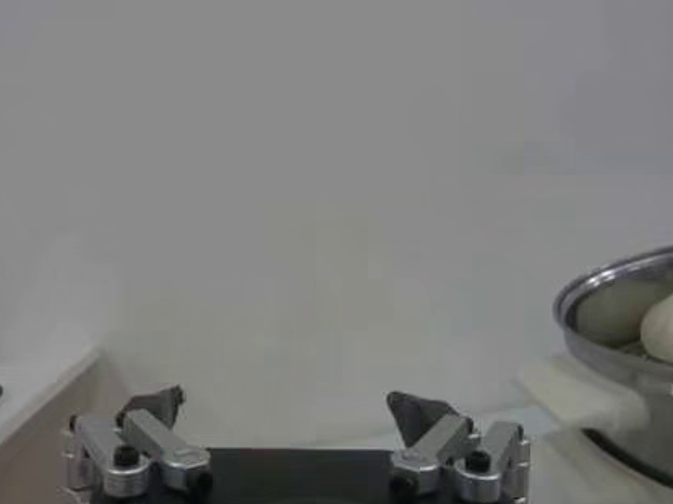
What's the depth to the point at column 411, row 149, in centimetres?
roughly 67.5 cm
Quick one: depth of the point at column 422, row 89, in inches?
roughly 26.2 in
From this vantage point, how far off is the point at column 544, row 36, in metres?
roughly 0.655 m
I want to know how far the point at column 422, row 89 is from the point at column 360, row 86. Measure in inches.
roughly 2.9 in
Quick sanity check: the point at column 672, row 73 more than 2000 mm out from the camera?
no
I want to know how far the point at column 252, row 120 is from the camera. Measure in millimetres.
roughly 669 mm
